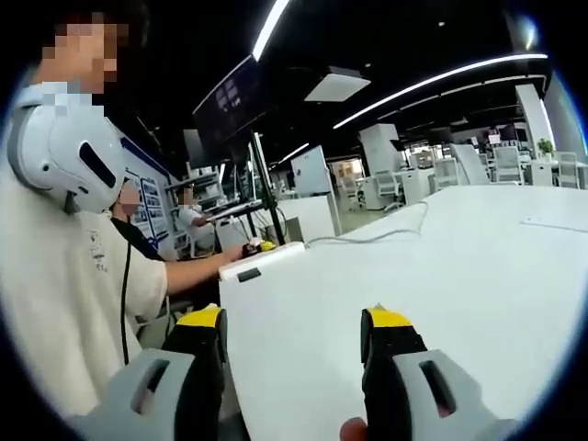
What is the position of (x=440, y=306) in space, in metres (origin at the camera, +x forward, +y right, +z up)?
(0.160, 0.170, -0.096)

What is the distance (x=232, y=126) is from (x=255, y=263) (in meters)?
0.77

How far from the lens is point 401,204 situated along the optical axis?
138.54 inches

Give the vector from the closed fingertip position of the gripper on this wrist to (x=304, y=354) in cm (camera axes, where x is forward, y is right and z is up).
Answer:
(4.0, 0.0, -8.0)

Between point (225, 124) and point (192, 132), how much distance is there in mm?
558

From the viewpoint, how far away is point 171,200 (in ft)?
14.96

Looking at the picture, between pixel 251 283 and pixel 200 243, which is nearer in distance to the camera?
pixel 251 283

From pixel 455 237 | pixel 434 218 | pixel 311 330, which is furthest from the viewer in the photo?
pixel 434 218

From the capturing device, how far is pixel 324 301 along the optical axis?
0.838 ft

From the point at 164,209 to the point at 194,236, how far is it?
2.53 m

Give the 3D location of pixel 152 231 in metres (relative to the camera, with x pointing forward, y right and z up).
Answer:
(2.660, -2.410, -0.141)

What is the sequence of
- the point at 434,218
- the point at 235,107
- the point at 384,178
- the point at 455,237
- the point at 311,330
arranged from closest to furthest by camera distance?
the point at 311,330
the point at 455,237
the point at 434,218
the point at 235,107
the point at 384,178

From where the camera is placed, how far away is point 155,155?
3.50 m

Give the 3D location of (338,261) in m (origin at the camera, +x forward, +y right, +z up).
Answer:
(0.373, 0.090, -0.075)

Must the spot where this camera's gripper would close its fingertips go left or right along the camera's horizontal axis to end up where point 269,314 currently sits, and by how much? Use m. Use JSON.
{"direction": "left", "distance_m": 0.045}

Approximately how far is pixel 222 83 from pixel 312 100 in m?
2.99

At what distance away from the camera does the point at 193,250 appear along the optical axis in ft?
6.90

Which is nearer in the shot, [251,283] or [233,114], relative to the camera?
[251,283]

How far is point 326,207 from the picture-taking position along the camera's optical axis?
82.34 inches

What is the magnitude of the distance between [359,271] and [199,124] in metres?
1.22

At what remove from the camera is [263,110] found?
0.75m

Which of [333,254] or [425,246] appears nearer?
[425,246]

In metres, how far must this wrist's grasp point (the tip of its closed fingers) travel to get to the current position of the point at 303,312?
0.13

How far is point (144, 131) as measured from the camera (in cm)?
255.2

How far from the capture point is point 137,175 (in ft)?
7.86

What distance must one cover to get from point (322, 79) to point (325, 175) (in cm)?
169.9

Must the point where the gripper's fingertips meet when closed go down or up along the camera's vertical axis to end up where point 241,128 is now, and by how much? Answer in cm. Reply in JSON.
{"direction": "up", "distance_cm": 53.2}
